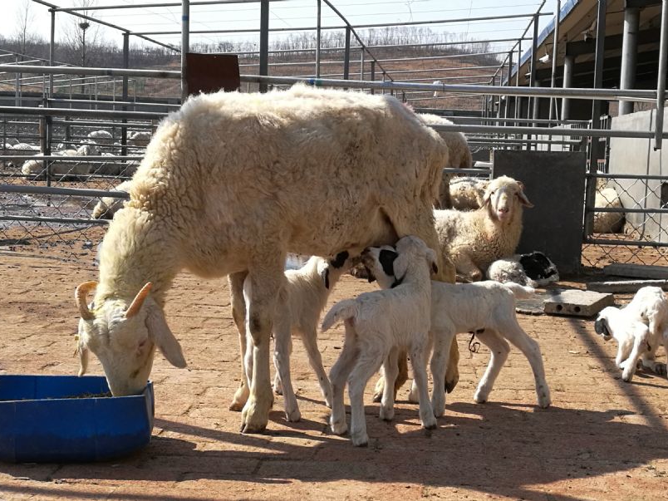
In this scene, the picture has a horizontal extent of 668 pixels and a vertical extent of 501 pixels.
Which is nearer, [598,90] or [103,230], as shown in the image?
[598,90]

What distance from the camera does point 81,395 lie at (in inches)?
191

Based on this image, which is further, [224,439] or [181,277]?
[181,277]

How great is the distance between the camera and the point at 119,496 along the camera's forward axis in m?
3.88

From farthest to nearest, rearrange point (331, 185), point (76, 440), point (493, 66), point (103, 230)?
point (493, 66) > point (103, 230) > point (331, 185) > point (76, 440)

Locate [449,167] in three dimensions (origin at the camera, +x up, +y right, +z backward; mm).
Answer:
(1230, 1704, -13016)

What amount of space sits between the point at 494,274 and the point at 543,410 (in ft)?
16.1

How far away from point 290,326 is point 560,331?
3401mm

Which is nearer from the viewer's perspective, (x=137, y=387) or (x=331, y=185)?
(x=137, y=387)

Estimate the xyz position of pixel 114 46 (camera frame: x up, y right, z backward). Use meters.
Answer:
(5.57, -5.99, -24.21)

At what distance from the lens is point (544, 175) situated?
11193 millimetres

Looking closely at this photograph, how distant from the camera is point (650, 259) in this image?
1217cm

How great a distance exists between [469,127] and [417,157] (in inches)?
144

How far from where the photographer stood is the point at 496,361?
18.6 feet

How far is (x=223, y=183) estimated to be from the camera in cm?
507

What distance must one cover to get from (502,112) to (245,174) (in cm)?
2720

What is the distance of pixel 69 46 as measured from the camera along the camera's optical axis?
23.1 meters

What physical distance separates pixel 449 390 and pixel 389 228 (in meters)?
1.16

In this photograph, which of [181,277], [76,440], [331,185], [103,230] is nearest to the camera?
[76,440]

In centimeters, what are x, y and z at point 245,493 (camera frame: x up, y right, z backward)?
(-109, -40, -398)

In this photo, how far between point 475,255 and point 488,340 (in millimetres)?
5085

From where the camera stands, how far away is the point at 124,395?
14.9 ft

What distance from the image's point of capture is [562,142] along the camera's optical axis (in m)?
12.6
